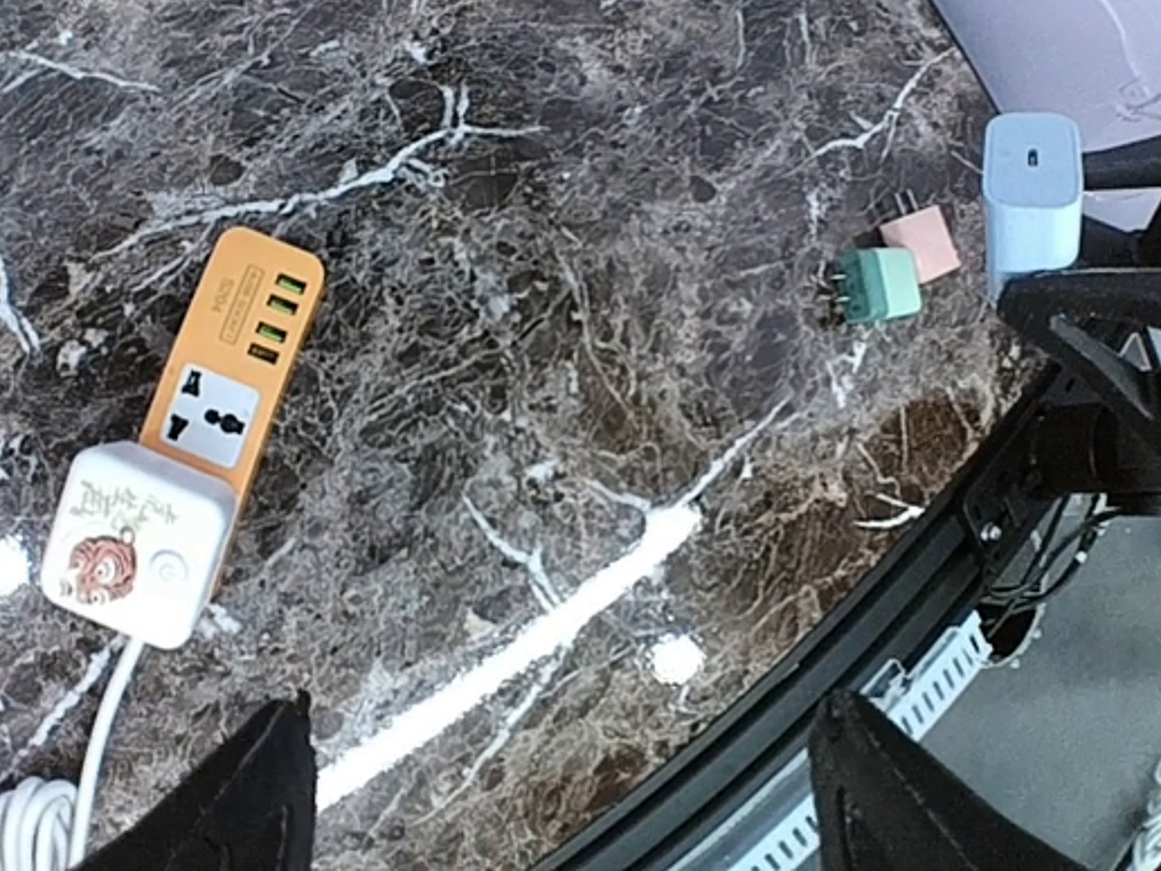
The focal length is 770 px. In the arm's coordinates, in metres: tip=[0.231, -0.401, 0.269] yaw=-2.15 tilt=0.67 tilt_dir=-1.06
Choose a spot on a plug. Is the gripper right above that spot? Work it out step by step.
Plug: at (1031, 149)
Where the gripper would land: (370, 549)
Error right in the picture: about 0.144 m
Error up in the picture: about 0.116 m
Picture right, in the arm's axes = (cos(yaw), sin(yaw)) = (cos(-2.15), sin(-2.15)) = (-0.547, -0.837)
Picture up, in the arm's axes = (-sin(yaw), cos(yaw)) = (0.837, -0.547)
Move = error right * picture right + error up * picture up = 0.144 * (-0.547, -0.837) + 0.116 * (0.837, -0.547) = (0.018, -0.184) m
Target = tip + move = (0.231, -0.401) + (0.018, -0.184) = (0.249, -0.585) m
Distance to move = sqrt(0.018^2 + (-0.184)^2) = 0.185 m
Lined up (within 0.02 m)? 0.185 >= 0.02, so no
